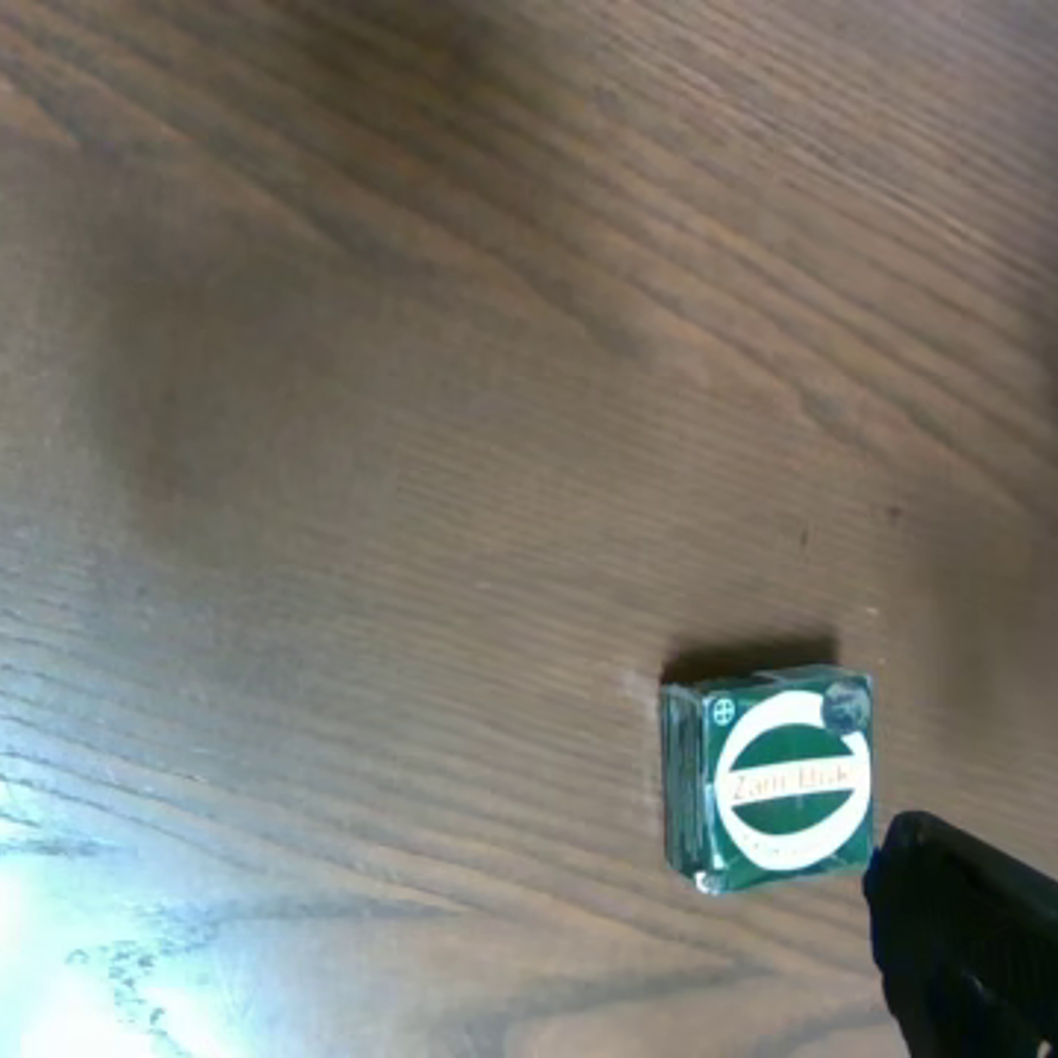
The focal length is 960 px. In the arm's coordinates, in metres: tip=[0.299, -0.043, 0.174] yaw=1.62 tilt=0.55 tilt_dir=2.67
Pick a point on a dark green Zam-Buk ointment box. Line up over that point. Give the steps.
Dark green Zam-Buk ointment box: at (771, 730)
Spot straight below the gripper: (211, 661)
Gap right in the picture ≈ 0.165 m
Gap up in the picture ≈ -0.022 m
Picture right, in the arm's axes = (cos(yaw), sin(yaw)) = (cos(1.62), sin(1.62)) = (-0.049, 0.999)
Picture up, in the arm's axes = (-sin(yaw), cos(yaw)) = (-0.999, -0.049)
Move = gap right · picture right + gap up · picture up = 0.165 · (-0.049, 0.999) + (-0.022) · (-0.999, -0.049) = (0.014, 0.166) m
Target = tip + move = (0.299, -0.043) + (0.014, 0.166) = (0.313, 0.123) m
Distance to move = √(0.014² + 0.166²) = 0.167 m
Already lined up (within 0.02 m)? 0.167 ≥ 0.02, so no
